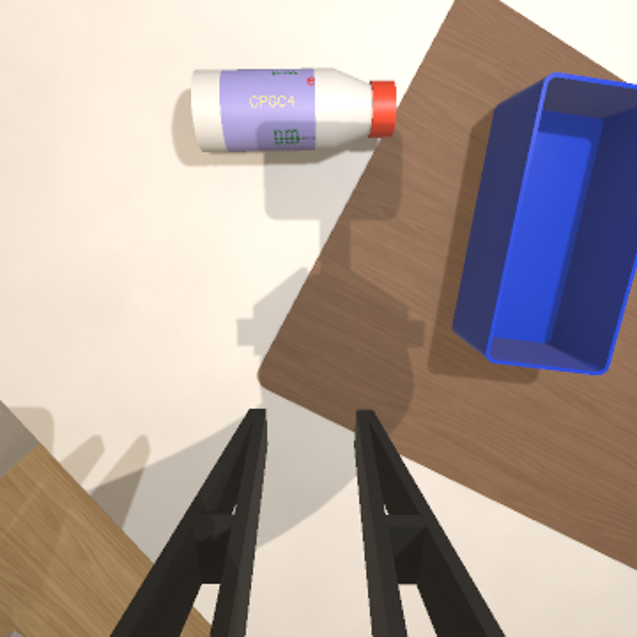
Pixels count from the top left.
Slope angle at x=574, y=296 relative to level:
90 degrees
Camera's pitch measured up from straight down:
13 degrees
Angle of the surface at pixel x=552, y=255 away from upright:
90 degrees
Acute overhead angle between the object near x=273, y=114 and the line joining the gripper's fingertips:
2 degrees
